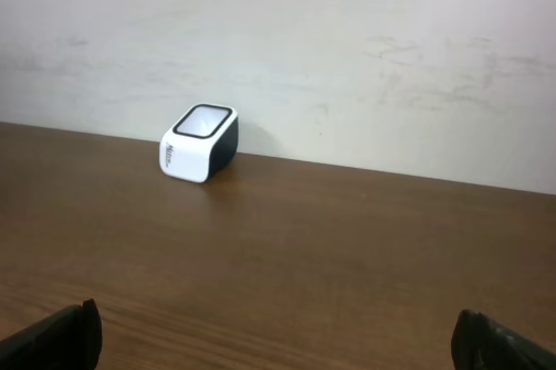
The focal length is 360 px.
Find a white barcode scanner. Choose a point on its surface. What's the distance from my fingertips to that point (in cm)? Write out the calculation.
Where the fingertips would meet: at (266, 329), depth ≈ 9.5 cm
White barcode scanner: at (200, 141), depth ≈ 52.9 cm
Ahead = object depth - fingertip depth = 52.9 - 9.5 = 43.4 cm
Right of the fingertips ≈ -9.9 cm
Down from the fingertips ≈ -11.7 cm
Distance = sqrt(ahead^2 + right^2 + down^2) = sqrt(43.4^2 + (-9.9)^2 + (-11.7)^2) = 46.0 cm
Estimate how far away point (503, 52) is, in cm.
48.8
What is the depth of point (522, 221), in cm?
48.7
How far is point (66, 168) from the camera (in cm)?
58.0
